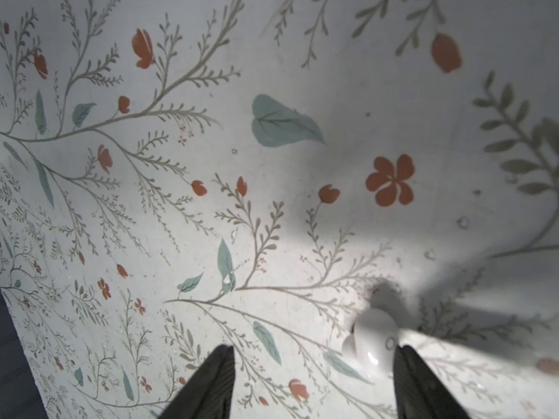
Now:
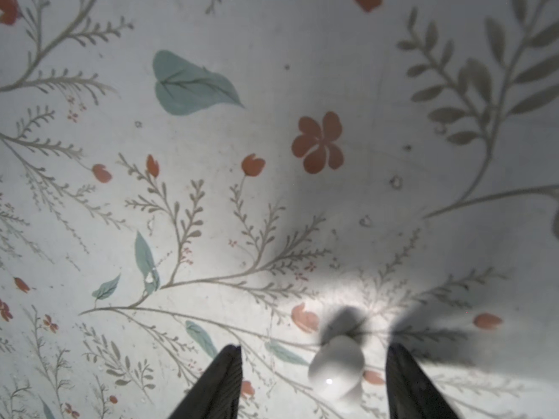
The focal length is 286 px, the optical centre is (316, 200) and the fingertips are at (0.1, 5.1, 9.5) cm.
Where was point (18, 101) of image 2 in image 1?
[141, 126]
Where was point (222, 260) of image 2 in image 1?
[292, 273]
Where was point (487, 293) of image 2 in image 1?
[552, 338]
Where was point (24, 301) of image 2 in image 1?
[122, 284]
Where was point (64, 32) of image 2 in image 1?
[185, 76]
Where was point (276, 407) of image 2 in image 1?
[328, 415]
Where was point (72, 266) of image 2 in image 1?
[164, 261]
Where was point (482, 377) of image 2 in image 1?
out of view
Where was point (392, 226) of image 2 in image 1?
[456, 262]
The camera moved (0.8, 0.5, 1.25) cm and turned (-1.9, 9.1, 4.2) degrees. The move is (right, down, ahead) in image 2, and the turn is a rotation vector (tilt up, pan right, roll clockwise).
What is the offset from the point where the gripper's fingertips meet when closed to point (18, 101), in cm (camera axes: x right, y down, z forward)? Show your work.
In image 1: (141, 126)
Lens distortion: small
Corrected for the turn = (141, 126) rotated by (1.9, -9.1, -4.2) degrees = (63, 122)
Disparity in x = 63 - 18 = 45 px
Pixels from centre = 63 - 316 = -253 px
Depth = (focal length × move right - pixels from centre × move ahead) / disparity = (286 × 0.8 - (-253) × 1.25) / 45 = (228.8 - (-316.25)) / 45 = 545.05 / 45 = 12.1 cm
Right of the camera ≈ -12.7 cm
Down from the camera ≈ -3.9 cm
From the fingertips = (right, down, depth) - fingertips = (-12.7, -3.9, 12.1) - (0.1, 5.1, 9.5) = (-12.8, -9.0, 2.6) cm
Would the fingertips close on that exact spot? no
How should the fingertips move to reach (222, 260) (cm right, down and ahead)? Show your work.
In image 1: (292, 273)
Lens distortion: small
Corrected for the turn = (292, 273) rotated by (1.9, -9.1, -4.2) degrees = (251, 268)
Disparity in x = 251 - 222 = 29 px
Pixels from centre = 251 - 316 = -65 px
Depth = (focal length × move right - pixels from centre × move ahead) / disparity = (286 × 0.8 - (-65) × 1.25) / 29 = (228.8 - (-81.25)) / 29 = 310.05 / 29 = 10.7 cm
Right of the camera = (x - centre x) × depth / focal length = (222 - 316) × 10.7 / 286 = -3.5 cm
Down from the camera = (y - centre y) × depth / focal length = (260 - 200) × 10.7 / 286 = 2.2 cm
From the fingertips = (right, down, depth) - fingertips = (-3.5, 2.2, 10.7) - (0.1, 5.1, 9.5) = (-3.6, -2.9, 1.2) cm
Would the fingertips close on that exact spot? no
